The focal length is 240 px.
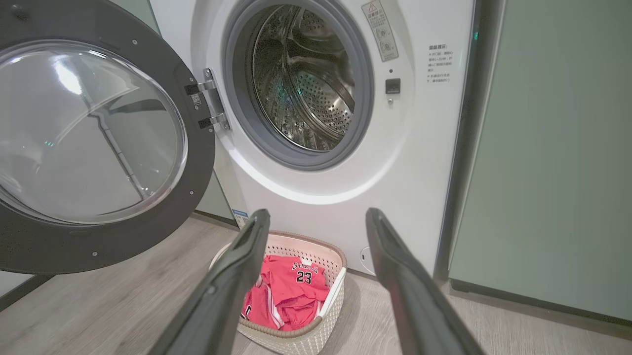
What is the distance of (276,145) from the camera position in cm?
60.7

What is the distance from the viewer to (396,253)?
80mm

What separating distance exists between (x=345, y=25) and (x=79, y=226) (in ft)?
1.82

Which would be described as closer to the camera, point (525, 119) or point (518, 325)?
point (525, 119)

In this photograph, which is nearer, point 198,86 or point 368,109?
point 368,109

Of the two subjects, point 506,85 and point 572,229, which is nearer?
point 506,85

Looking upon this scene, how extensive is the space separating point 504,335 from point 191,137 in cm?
80.9

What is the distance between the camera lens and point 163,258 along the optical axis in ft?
2.87

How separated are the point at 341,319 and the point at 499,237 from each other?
38.5 cm

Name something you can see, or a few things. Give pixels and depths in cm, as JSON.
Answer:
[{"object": "drum", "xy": [306, 84], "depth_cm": 73.7}]

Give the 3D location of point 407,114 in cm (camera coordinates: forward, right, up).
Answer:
(39.1, 14.8, 13.6)

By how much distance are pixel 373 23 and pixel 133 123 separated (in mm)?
461

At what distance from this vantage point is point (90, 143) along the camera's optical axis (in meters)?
0.41

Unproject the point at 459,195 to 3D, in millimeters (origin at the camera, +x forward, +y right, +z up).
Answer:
(439, 262, 4)

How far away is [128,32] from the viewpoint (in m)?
0.41

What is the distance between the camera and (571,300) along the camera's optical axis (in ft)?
1.41

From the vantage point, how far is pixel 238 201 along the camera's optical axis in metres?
0.75

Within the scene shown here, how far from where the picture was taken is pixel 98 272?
2.808 ft
